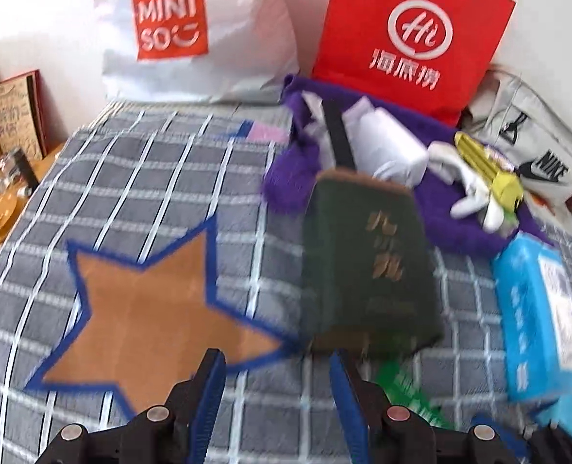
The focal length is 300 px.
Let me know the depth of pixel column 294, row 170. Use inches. 9.3 in.
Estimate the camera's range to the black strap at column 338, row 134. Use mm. 302 mm.
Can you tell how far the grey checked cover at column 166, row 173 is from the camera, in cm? 26.5 cm.
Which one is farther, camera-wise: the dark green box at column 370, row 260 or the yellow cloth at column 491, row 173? The yellow cloth.
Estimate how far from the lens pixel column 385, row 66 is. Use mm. 338 mm.
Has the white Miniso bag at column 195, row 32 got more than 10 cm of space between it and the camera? Yes.
